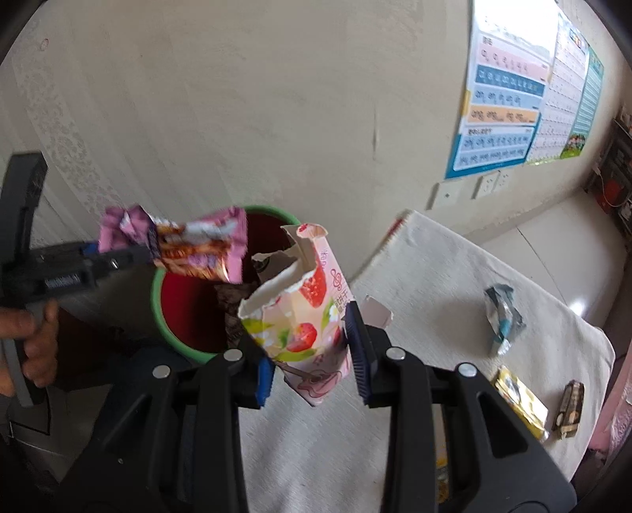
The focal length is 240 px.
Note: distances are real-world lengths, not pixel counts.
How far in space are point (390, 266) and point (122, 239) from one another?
316 mm

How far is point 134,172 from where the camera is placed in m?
0.280

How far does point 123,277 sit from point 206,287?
0.230 m

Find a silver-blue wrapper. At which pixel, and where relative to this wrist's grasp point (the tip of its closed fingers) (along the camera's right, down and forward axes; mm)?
[504, 316], offset (222, 44, 83)

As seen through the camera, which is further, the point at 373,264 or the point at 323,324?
the point at 373,264

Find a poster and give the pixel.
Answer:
[510, 99]

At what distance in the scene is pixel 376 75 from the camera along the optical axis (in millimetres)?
280

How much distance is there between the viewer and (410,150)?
40.8 cm

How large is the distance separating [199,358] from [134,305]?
445 mm

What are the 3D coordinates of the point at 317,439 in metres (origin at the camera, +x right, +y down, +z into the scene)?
(0.003, 0.204, 0.198)

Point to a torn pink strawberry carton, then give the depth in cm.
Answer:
(304, 328), 7.7 cm

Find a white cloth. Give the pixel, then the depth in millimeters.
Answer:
[435,276], 298 millimeters

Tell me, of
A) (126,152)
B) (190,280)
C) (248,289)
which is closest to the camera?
(126,152)

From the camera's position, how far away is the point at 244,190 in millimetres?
378

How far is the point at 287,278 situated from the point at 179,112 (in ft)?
0.991

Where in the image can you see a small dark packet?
[569, 407]

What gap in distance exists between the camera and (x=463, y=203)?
592mm

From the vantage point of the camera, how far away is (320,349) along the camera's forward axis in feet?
0.283

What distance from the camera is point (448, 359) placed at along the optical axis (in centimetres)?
23.3

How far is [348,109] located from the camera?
31.7cm

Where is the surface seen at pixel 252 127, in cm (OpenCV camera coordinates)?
(-8.6, -16.8, 30.1)

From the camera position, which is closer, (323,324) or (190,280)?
(323,324)

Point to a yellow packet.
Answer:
[521,399]
